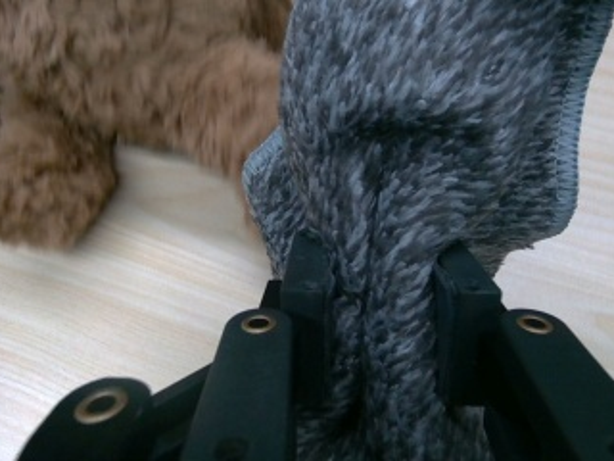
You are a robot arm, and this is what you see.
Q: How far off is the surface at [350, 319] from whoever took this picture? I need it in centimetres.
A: It's roughly 8.8 cm from the lens.
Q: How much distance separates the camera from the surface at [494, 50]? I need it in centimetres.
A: The depth is 7.4 cm.
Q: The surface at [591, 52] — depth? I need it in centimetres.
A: About 7.9 cm from the camera.
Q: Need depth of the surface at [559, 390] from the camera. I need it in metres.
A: Its depth is about 0.054 m.
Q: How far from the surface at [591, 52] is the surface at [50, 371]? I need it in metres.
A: I get 0.242 m.
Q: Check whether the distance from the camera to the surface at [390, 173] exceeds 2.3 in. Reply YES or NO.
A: YES.
